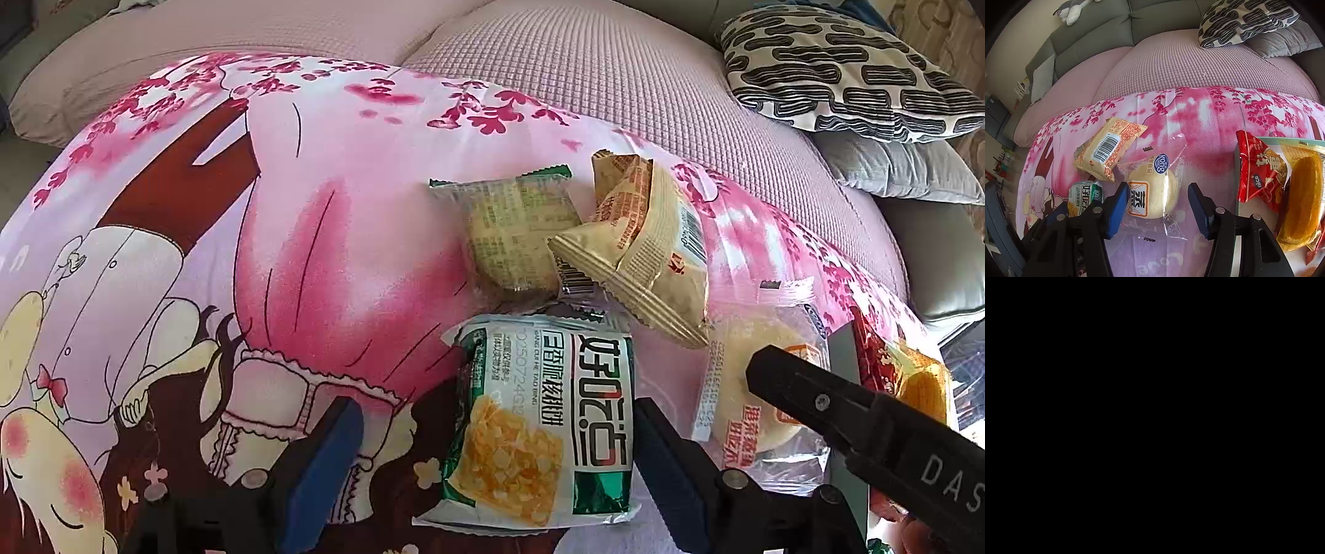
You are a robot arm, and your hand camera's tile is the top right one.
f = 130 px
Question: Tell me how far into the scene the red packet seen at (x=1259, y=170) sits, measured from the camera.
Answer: 8.3 cm

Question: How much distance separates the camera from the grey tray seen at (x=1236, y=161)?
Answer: 12.2 cm

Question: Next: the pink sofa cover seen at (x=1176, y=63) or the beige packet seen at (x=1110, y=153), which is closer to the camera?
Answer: the beige packet

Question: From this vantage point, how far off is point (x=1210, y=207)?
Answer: 7.8 cm

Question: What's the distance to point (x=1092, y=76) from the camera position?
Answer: 42.6 cm

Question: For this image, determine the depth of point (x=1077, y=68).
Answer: 59.5 cm

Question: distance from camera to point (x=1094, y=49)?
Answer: 57.8 cm

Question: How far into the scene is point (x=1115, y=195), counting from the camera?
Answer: 9.2 cm

